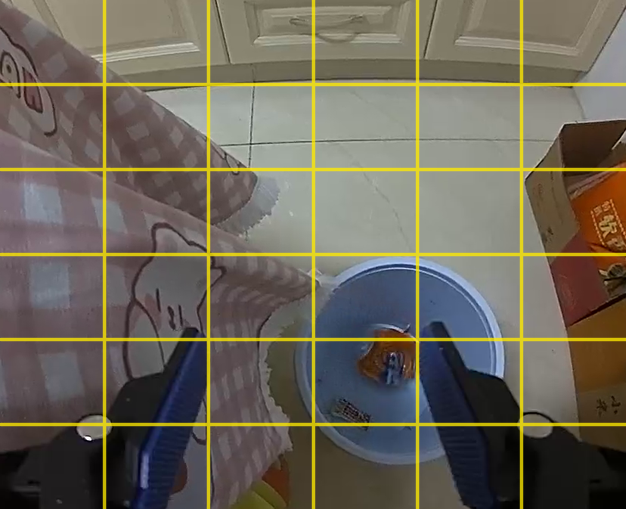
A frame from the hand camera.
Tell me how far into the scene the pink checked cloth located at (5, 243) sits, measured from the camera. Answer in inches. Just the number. 4.0
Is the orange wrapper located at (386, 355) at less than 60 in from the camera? yes
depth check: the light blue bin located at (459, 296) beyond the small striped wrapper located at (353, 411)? no
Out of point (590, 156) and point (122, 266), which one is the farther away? point (590, 156)
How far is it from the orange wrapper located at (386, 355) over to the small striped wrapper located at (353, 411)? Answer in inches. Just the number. 4.1
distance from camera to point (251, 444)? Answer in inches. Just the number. 8.9
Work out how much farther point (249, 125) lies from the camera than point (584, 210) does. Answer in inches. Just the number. 8.8
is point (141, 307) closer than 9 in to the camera yes
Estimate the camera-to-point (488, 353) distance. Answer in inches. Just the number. 20.7
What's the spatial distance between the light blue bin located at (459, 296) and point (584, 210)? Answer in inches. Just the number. 13.9
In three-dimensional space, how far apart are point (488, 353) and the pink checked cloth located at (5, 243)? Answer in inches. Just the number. 20.8
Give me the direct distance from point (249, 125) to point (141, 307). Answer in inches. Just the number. 33.3
